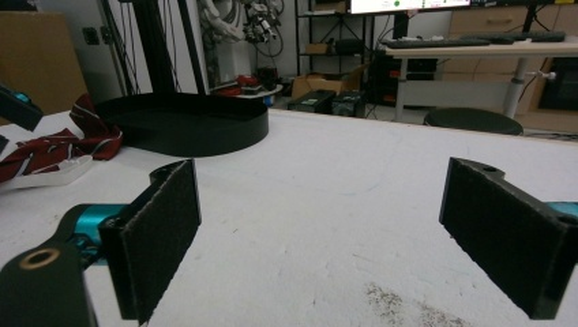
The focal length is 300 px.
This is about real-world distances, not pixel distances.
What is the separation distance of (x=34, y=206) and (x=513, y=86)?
1958 mm

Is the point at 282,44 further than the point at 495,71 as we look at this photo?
Yes

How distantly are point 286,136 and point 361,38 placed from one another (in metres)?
2.83

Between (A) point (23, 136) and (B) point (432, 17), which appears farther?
(B) point (432, 17)

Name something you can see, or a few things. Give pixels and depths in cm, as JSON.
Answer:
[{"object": "tray", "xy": [184, 123], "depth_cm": 45.7}]

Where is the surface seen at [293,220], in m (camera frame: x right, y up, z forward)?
(0.004, -0.043, 0.223)

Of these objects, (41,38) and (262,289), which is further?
(41,38)

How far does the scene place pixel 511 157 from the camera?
30.0cm

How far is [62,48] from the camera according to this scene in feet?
4.74

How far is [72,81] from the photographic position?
4.977 ft

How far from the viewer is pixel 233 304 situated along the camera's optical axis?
15.8cm

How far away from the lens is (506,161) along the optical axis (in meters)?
0.29

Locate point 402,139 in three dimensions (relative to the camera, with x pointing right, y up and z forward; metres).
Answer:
(0.137, 0.028, 0.355)

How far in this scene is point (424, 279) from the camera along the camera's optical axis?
16.6cm

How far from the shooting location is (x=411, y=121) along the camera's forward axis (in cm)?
241.3

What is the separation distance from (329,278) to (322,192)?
9.5 cm

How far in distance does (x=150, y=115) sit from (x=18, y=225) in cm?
30.4

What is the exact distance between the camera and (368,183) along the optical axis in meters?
0.27
